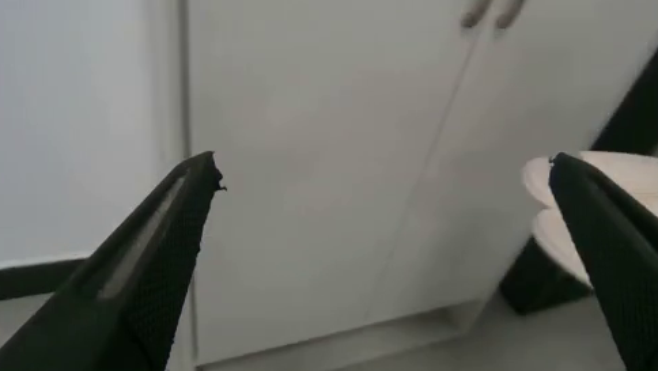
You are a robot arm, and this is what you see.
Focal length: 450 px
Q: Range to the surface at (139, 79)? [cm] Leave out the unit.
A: 46.2
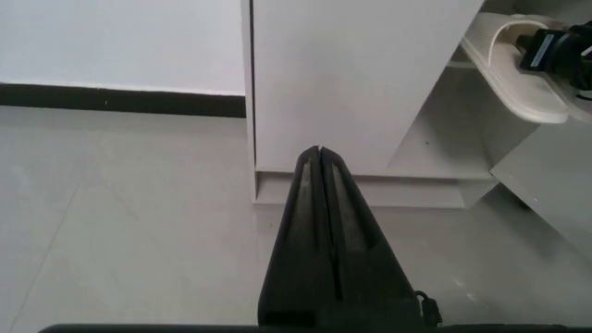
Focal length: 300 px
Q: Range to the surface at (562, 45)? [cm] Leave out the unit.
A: 27.0
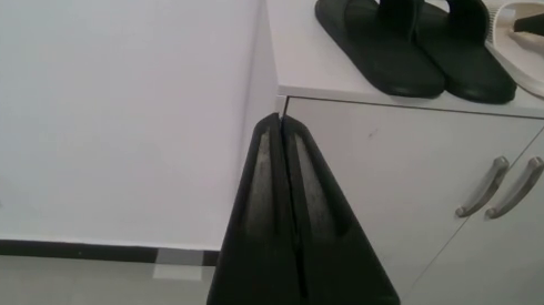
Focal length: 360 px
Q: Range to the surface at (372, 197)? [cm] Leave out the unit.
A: 33.0
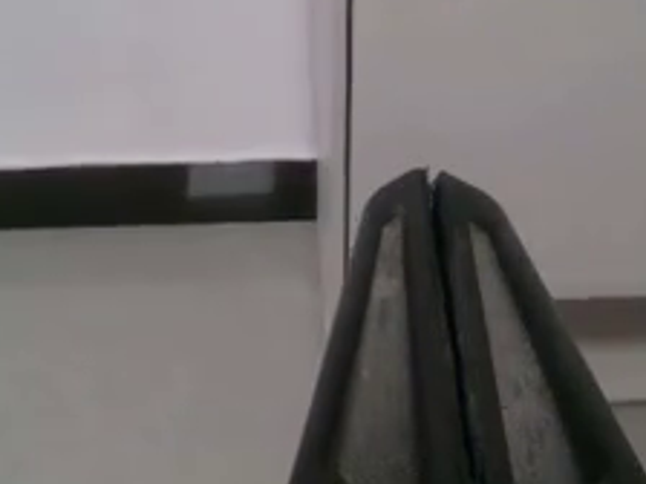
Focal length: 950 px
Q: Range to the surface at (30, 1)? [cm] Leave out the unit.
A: 66.9
